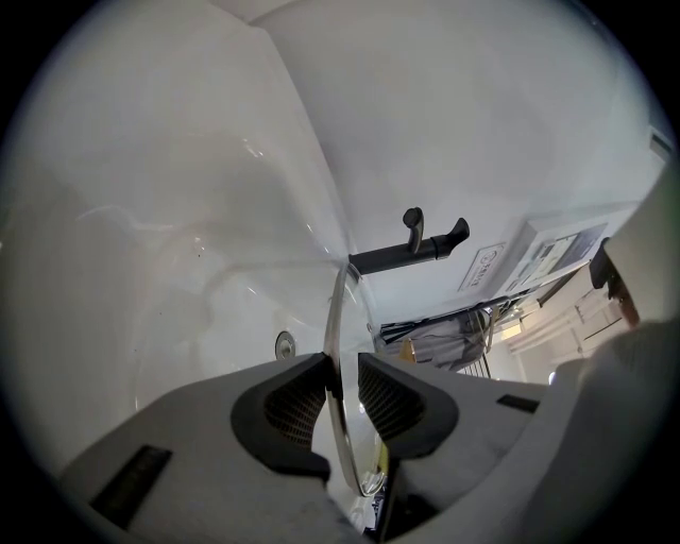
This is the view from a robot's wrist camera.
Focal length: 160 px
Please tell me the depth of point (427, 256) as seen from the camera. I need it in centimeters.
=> Roughly 26.1 cm from the viewpoint.
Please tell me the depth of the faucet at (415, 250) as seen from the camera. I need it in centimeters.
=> Roughly 25.5 cm from the viewpoint.
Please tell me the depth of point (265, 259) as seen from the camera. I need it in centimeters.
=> Roughly 17.5 cm from the viewpoint.
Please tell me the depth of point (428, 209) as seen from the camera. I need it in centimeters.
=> Roughly 30.2 cm from the viewpoint.
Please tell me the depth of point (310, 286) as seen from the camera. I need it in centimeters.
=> Roughly 23.2 cm from the viewpoint.
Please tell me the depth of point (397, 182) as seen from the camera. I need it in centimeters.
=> Roughly 25.4 cm from the viewpoint.
